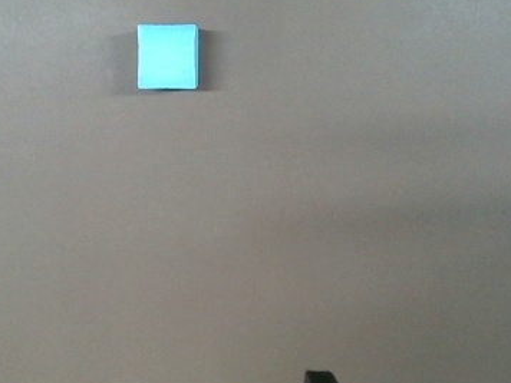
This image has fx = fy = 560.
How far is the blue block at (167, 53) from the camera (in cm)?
54.2
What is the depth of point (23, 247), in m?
0.66
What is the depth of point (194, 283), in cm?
65.6
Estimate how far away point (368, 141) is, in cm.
60.7
